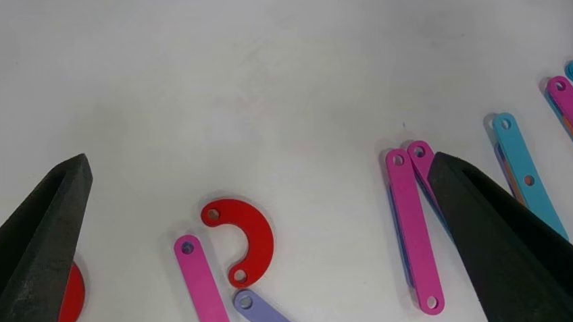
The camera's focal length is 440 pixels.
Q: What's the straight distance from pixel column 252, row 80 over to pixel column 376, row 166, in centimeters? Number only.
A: 12
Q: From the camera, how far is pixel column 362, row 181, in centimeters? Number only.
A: 36
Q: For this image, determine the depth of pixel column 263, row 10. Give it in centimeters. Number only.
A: 38
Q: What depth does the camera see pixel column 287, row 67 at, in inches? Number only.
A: 15
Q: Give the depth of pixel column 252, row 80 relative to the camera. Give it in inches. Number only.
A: 14
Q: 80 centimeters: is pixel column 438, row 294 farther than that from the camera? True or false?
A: false
